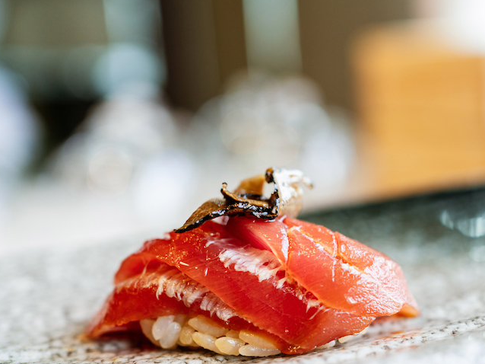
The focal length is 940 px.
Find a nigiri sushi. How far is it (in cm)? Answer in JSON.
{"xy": [253, 279], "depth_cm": 18.4}
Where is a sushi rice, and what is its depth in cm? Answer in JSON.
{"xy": [212, 336], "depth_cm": 18.4}
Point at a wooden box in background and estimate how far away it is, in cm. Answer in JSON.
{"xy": [473, 110], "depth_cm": 60.5}
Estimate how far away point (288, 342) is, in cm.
17.8
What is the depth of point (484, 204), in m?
0.271
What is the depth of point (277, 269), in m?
0.185
